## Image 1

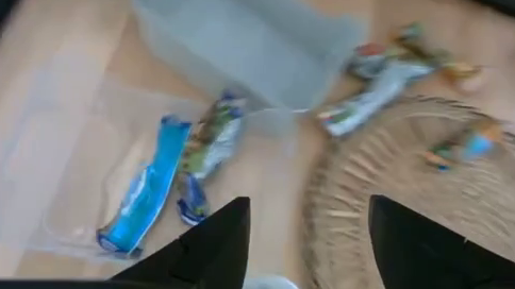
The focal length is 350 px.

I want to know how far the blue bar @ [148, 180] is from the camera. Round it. Approx. 31 cm
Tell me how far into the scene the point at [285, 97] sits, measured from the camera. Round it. Approx. 39 cm
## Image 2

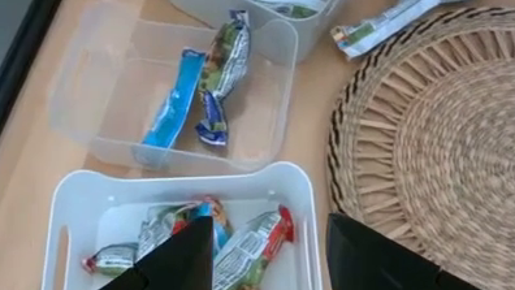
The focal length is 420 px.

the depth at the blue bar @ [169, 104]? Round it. Approx. 40 cm
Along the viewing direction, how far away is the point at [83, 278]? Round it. Approx. 33 cm
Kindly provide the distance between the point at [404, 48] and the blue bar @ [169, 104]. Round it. Approx. 25 cm
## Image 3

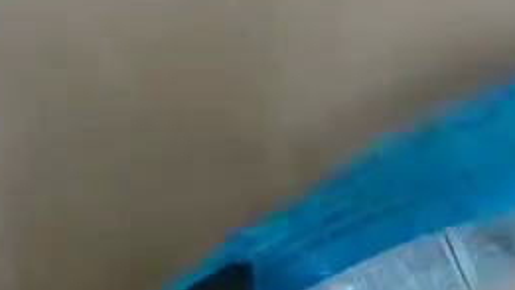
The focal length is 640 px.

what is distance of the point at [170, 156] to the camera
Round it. Approx. 13 cm
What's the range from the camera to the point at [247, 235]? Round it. Approx. 13 cm
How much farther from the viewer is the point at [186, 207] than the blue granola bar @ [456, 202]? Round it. Approx. 2 cm
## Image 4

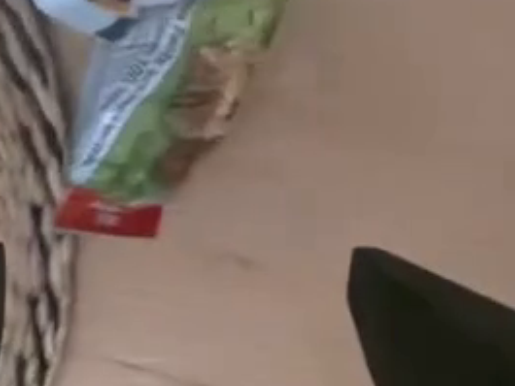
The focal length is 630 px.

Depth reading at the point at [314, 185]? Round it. Approx. 17 cm
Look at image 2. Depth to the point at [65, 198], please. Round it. Approx. 32 cm
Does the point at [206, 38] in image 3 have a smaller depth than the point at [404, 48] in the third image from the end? Yes
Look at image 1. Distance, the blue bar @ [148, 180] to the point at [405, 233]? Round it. Approx. 26 cm
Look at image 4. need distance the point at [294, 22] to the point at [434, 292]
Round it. Approx. 9 cm
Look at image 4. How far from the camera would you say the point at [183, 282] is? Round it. Approx. 18 cm
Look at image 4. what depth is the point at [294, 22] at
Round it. Approx. 15 cm
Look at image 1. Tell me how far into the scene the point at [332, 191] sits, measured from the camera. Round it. Approx. 36 cm
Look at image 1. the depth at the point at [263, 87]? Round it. Approx. 39 cm
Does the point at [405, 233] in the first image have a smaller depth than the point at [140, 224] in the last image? Yes
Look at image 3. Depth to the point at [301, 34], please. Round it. Approx. 12 cm
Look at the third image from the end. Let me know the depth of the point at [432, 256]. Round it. Approx. 37 cm
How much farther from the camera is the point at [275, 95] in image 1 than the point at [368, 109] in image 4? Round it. 23 cm
